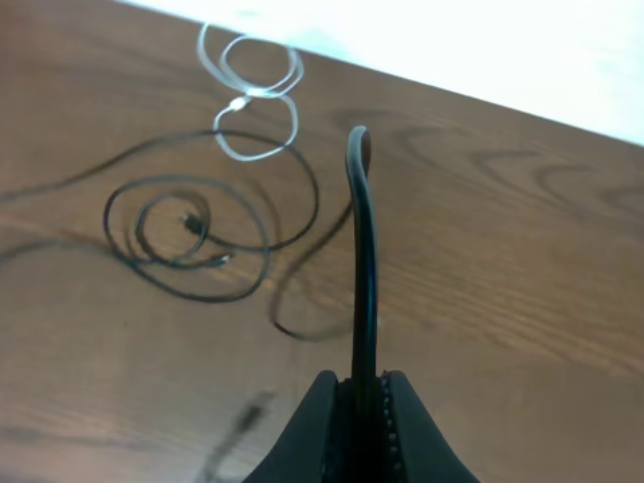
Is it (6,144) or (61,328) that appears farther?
(6,144)

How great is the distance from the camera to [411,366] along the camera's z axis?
492 millimetres

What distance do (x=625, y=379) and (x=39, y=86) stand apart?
0.82 m

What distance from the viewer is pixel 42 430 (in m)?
0.45

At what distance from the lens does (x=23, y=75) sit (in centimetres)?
58.9

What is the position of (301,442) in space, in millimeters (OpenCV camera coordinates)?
(-3, 30, 65)

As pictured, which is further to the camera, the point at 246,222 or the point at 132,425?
the point at 246,222

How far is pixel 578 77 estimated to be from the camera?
0.54 m

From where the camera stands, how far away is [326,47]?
0.61 metres

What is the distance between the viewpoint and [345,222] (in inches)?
21.53

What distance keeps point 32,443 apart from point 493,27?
672 mm

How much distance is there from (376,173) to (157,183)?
0.27 m

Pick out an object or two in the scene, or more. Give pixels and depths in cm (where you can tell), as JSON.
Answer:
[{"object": "white cable", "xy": [252, 93]}, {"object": "black coil", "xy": [185, 235], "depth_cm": 52.9}]

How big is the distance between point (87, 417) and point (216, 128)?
36.1 centimetres

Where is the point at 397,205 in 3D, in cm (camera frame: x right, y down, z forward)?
(9.9, -4.6, 55.9)

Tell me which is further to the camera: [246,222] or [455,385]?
[246,222]

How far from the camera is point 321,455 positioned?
63 mm

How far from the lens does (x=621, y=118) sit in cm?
57.9
